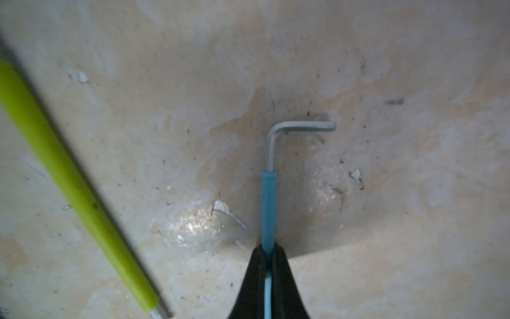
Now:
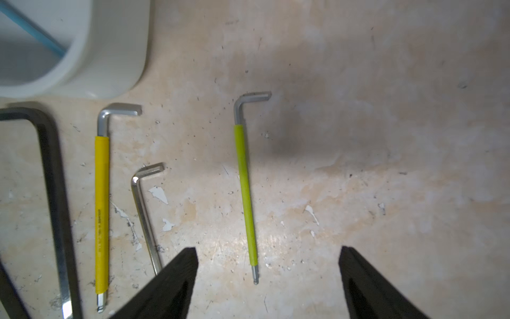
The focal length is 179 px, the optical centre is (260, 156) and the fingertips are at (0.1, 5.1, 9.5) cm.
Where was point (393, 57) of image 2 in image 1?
out of view
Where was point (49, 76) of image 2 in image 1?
out of view
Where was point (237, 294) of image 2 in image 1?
out of view
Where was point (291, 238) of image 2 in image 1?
[203, 258]
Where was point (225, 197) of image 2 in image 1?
[60, 217]
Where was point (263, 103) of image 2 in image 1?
out of view
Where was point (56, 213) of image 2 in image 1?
out of view
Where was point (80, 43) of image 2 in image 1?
out of view
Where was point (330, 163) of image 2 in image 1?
[238, 113]
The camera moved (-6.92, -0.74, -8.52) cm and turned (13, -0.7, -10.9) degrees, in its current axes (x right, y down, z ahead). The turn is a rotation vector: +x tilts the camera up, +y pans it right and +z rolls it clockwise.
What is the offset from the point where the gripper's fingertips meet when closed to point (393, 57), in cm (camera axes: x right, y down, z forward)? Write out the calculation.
Match in image 1: out of view, so can't triangulate
Depth by eye ≈ 15.3 cm
Right of the camera ≈ 11.4 cm
Down from the camera ≈ -7.9 cm
From the fingertips = (right, down, depth) - fingertips = (11.4, -7.9, 15.3) - (0.1, 5.1, 9.5) = (11.3, -13.0, 5.8) cm
Between the fingers? no
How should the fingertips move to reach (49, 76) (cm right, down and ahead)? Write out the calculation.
Match in image 1: out of view, so can't triangulate
Depth by eye ≈ 9.7 cm
Right of the camera ≈ -11.4 cm
Down from the camera ≈ -4.0 cm
From the fingertips = (right, down, depth) - fingertips = (-11.4, -4.0, 9.7) - (0.1, 5.1, 9.5) = (-11.5, -9.1, 0.2) cm
Between the fingers? no
